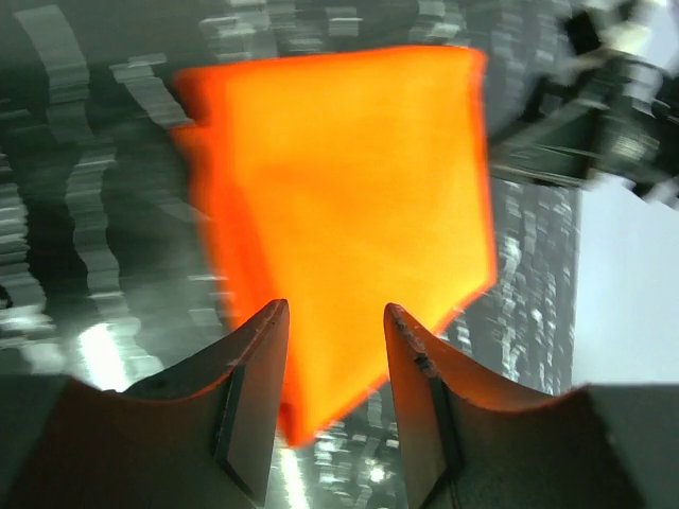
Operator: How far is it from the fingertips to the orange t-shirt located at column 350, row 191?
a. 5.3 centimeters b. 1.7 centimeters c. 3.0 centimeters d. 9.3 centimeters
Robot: d.
